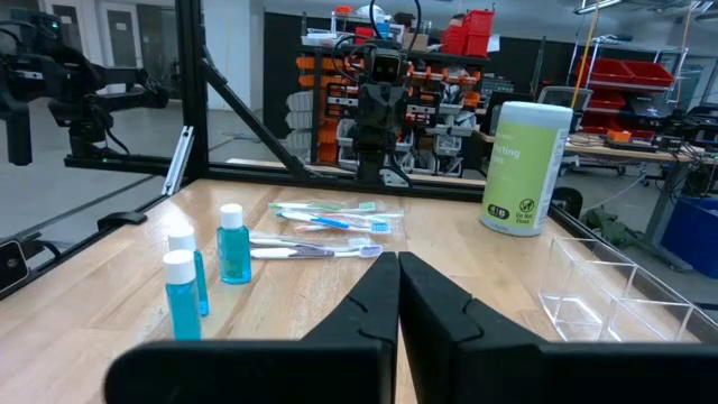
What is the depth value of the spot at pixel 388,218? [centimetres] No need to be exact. 60
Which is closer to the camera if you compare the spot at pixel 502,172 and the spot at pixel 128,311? spot at pixel 128,311
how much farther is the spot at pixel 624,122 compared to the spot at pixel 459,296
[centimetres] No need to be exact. 339
